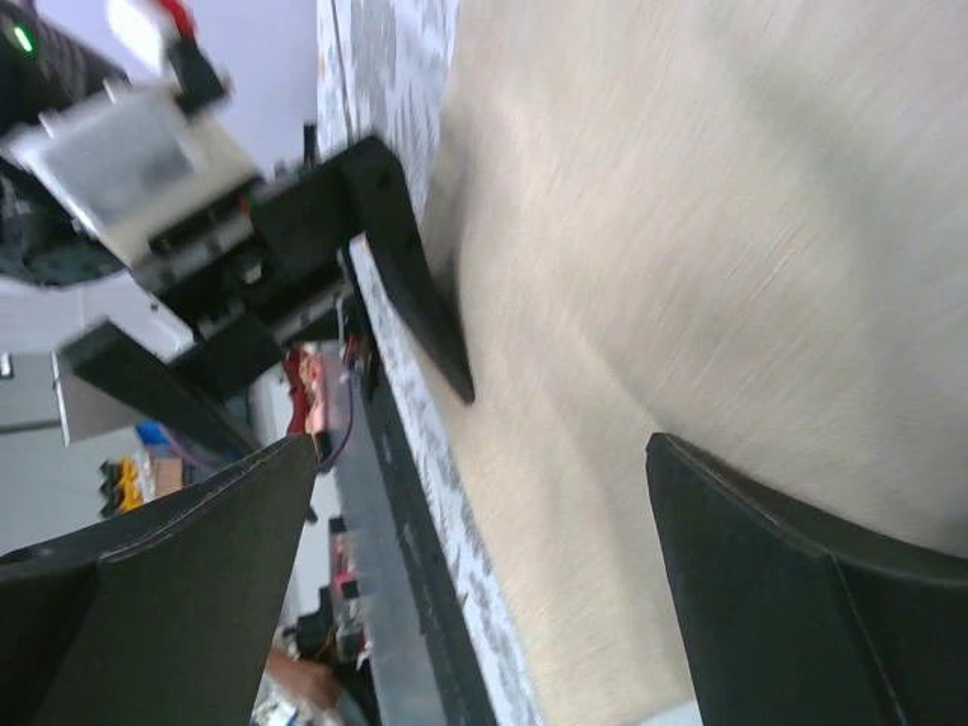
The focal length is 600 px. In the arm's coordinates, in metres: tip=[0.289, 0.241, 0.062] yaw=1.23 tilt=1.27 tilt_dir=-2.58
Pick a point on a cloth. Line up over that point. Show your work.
Cloth: at (698, 215)
Where the gripper would land: (642, 423)
Gap right in the image ≈ 0.018 m
Gap up in the image ≈ 0.056 m
Image right, in the arm's axes = (cos(yaw), sin(yaw)) = (cos(1.23), sin(1.23)) = (0.334, 0.942)
Image up, in the arm's axes = (-sin(yaw), cos(yaw)) = (-0.942, 0.334)
Move = gap right × image right + gap up × image up = 0.018 × (0.334, 0.942) + 0.056 × (-0.942, 0.334) = (-0.047, 0.036) m
Target = tip + move = (0.289, 0.241) + (-0.047, 0.036) = (0.242, 0.277) m
Distance to move = √((-0.047)² + 0.036²) = 0.059 m
Lined up before moving (within 0.02 m)? 0.059 ≥ 0.02, so no
